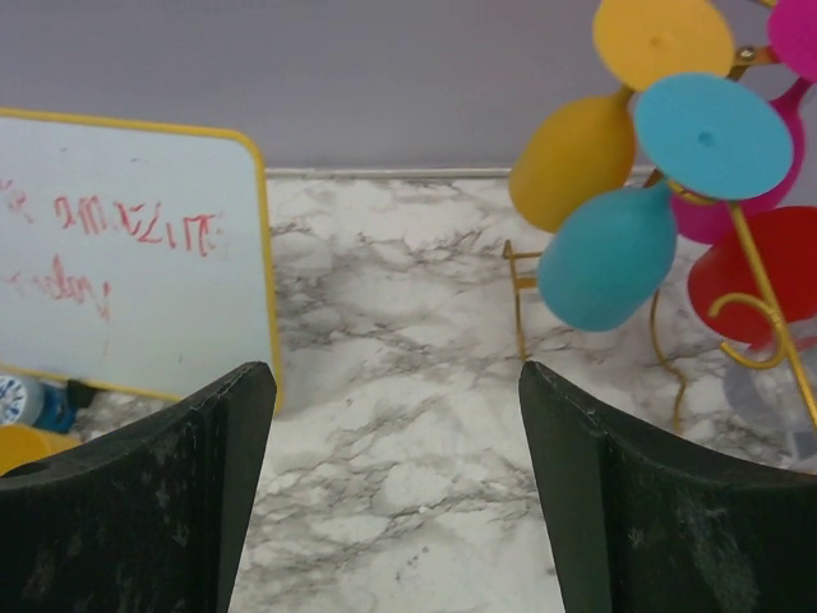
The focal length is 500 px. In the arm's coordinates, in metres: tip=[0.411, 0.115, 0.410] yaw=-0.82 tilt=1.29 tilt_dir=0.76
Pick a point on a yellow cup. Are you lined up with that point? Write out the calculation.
Yellow cup: pixel (23, 443)
Spot straight below the gripper: (426, 485)
Gap right in the image ≈ -0.316 m
Gap up in the image ≈ 0.022 m
Image right, in the arm's axes = (cos(yaw), sin(yaw)) = (cos(-0.82), sin(-0.82)) = (0.682, -0.731)
Image up, in the arm's axes = (-sin(yaw), cos(yaw)) = (0.731, 0.682)
Move = gap right × image right + gap up × image up = -0.316 × (0.682, -0.731) + 0.022 × (0.731, 0.682) = (-0.199, 0.246) m
Target = tip + move = (0.411, 0.115) + (-0.199, 0.246) = (0.212, 0.361) m
Distance to move = √((-0.199)² + 0.246²) = 0.316 m
Lined up (within 0.02 m)? 0.316 ≥ 0.02, so no
